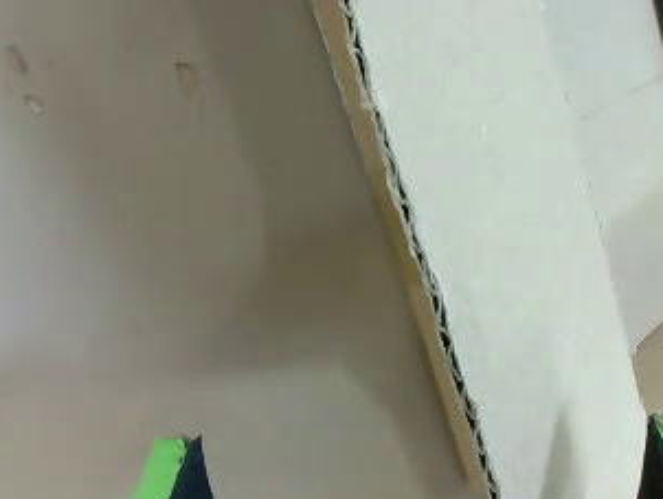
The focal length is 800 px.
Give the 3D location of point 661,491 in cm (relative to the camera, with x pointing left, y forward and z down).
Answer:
(-5.3, 11.8, 4.0)

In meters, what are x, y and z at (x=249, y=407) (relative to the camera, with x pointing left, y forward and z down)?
(0.029, 0.277, 0.056)

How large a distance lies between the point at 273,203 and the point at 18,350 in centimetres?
10.2

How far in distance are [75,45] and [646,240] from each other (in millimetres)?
300

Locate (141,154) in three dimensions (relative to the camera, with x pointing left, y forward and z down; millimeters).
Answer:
(62, 254, -30)

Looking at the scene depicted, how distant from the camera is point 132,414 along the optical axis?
9.98 inches

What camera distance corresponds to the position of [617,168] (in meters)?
0.39

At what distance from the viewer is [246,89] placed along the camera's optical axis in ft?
0.90

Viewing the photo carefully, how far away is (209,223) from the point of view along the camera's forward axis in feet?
0.88

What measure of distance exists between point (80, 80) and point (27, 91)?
0.02 metres

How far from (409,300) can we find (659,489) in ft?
0.65

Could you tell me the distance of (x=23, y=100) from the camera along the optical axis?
23.2cm

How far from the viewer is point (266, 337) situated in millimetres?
280

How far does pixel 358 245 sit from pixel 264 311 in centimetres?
4.6

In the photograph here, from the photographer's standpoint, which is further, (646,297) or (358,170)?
(646,297)

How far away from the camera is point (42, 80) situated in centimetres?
23.5

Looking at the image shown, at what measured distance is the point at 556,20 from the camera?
0.36 m

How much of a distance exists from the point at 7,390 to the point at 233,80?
0.13m

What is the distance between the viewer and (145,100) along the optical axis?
254 millimetres

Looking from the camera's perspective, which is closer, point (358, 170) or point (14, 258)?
point (14, 258)

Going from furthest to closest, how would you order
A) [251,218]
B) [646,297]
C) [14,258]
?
[646,297]
[251,218]
[14,258]

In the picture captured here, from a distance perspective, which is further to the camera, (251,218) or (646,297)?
(646,297)

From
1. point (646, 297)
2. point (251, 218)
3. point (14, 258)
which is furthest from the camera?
point (646, 297)
